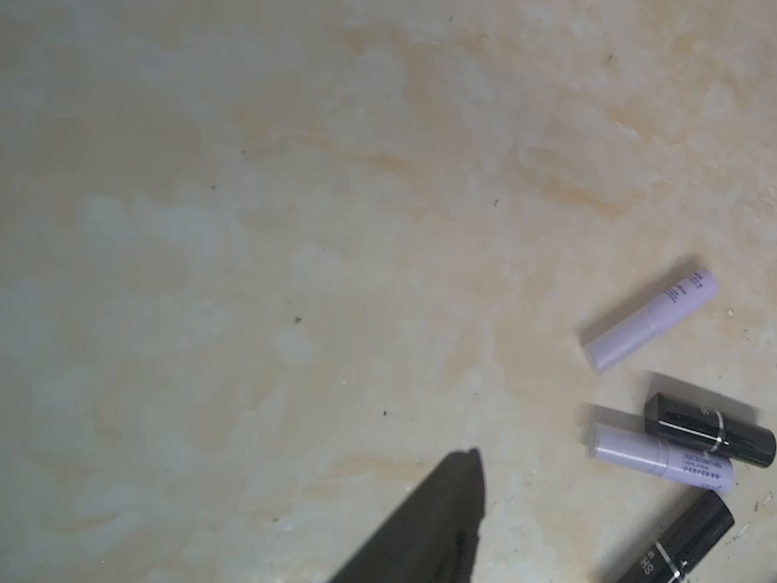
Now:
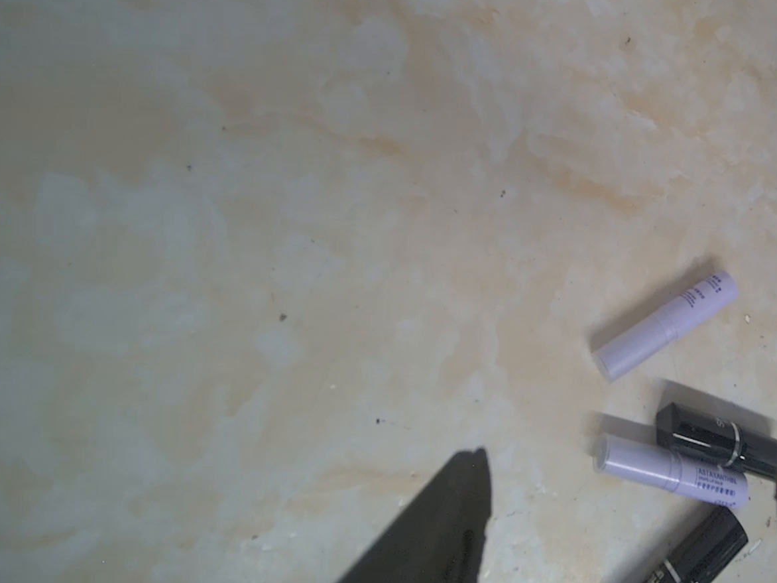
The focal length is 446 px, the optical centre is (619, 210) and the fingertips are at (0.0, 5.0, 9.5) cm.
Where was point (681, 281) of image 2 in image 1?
[666, 279]
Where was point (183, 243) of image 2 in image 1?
[207, 254]
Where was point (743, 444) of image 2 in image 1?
[727, 431]
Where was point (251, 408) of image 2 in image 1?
[270, 403]
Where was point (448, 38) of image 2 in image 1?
[443, 62]
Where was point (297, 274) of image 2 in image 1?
[310, 280]
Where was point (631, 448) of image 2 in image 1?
[621, 436]
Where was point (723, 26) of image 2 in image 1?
[700, 40]
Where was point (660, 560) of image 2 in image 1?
[652, 542]
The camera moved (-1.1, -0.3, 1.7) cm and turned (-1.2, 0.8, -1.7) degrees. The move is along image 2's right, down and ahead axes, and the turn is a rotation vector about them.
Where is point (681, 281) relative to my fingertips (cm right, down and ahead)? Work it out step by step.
In image 1: (666, 279)
Lens distortion: small
Corrected for the turn = (666, 279) rotated by (1.2, -0.8, 1.7) degrees = (658, 271)
Shift in x = 658 - 681 = -23 px
Pixels from centre = 658 - 619 = 39 px
Depth = (focal length * move right - pixels from centre * move ahead) / shift = (446 * (-1.1) - 39 * 1.7) / (-23) = (-490.6 - 66.3) / (-23) = -556.9 / (-23) = 24.2 cm
Right of the camera ~ 3.4 cm
Down from the camera ~ 3.6 cm
From the fingertips = (right, down, depth) - fingertips = (3.4, 3.6, 24.2) - (0.0, 5.0, 9.5) = (3.4, -1.4, 14.7) cm
Is that point where the fingertips would close? no
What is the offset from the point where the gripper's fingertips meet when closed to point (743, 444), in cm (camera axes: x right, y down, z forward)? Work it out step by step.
In image 1: (727, 431)
Lens distortion: small
Corrected for the turn = (727, 431) rotated by (1.2, -0.8, 1.7) degrees = (713, 422)
Shift in x = 713 - 743 = -30 px
Pixels from centre = 713 - 619 = 94 px
Depth = (focal length * move right - pixels from centre * move ahead) / shift = (446 * (-1.1) - 94 * 1.7) / (-30) = (-490.6 - 159.8) / (-30) = -650.4 / (-30) = 21.7 cm
Right of the camera ~ 6.0 cm
Down from the camera ~ 10.6 cm
From the fingertips = (right, down, depth) - fingertips = (6.0, 10.6, 21.7) - (0.0, 5.0, 9.5) = (6.0, 5.6, 12.2) cm
Is that point where the fingertips would close? no
